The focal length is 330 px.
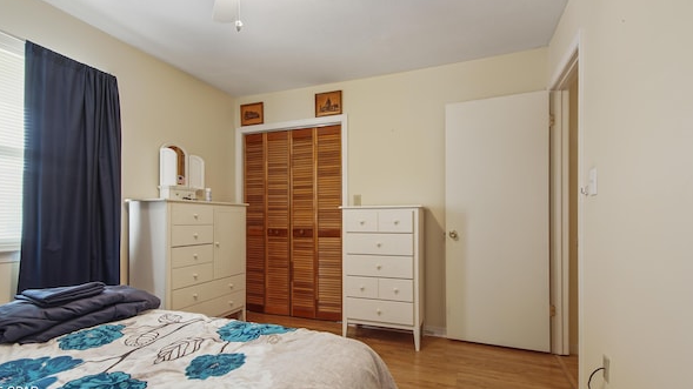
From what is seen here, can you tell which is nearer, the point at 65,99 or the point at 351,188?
the point at 65,99

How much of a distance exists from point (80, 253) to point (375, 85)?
9.08ft

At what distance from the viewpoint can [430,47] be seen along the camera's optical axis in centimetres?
269

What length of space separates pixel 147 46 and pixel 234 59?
2.19ft

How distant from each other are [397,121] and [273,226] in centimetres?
172

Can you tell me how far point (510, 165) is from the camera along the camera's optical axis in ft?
8.58

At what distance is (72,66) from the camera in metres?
2.17

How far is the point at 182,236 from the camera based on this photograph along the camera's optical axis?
99.0 inches

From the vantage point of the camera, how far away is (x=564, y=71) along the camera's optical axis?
2187mm

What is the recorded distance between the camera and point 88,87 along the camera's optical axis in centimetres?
225

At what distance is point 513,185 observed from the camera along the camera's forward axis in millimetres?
2602

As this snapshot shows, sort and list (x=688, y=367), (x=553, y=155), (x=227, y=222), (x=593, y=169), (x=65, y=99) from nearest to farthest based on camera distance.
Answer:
(x=688, y=367) → (x=593, y=169) → (x=65, y=99) → (x=553, y=155) → (x=227, y=222)

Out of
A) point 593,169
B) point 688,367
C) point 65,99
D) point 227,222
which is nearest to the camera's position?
point 688,367

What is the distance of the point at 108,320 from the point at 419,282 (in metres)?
2.06

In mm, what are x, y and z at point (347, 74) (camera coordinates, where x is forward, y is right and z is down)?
(3203, 10, -1176)

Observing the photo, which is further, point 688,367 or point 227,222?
point 227,222

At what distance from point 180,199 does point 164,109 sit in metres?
0.84

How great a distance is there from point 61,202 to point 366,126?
2462mm

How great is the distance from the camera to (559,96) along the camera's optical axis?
100 inches

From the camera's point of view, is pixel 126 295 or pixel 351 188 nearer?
pixel 126 295

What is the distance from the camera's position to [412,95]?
3102mm

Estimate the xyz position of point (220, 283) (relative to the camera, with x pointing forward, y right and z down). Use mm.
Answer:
(2880, -1124, 799)

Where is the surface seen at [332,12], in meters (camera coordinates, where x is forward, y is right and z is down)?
(2.19, -0.10, -1.22)
